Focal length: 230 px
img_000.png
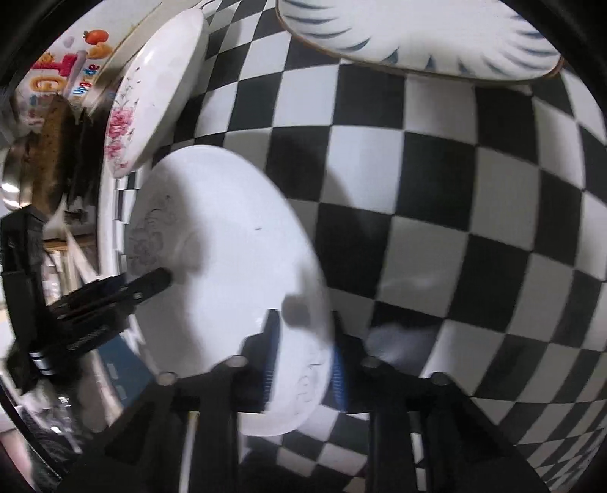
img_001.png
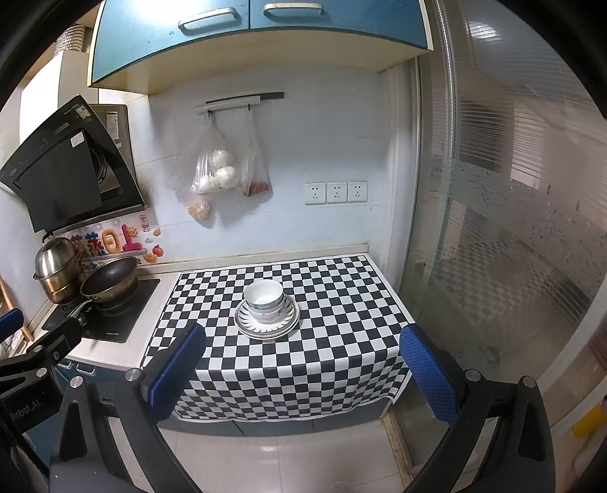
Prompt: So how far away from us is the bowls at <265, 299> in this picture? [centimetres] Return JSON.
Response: {"value_cm": 65.6}

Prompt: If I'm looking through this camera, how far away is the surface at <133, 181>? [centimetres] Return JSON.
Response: {"value_cm": 67.2}

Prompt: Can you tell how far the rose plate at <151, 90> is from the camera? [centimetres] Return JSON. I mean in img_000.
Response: {"value_cm": 18.4}

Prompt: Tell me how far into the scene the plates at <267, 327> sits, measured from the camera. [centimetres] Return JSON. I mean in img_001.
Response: {"value_cm": 65.9}

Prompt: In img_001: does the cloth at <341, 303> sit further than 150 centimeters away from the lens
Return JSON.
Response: {"value": false}

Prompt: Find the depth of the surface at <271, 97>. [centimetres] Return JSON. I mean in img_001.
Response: {"value_cm": 69.2}

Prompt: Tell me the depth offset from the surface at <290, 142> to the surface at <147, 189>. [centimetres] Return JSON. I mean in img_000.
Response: {"value_cm": 3.3}

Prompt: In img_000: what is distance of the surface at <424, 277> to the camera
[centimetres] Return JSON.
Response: {"value_cm": 9.9}

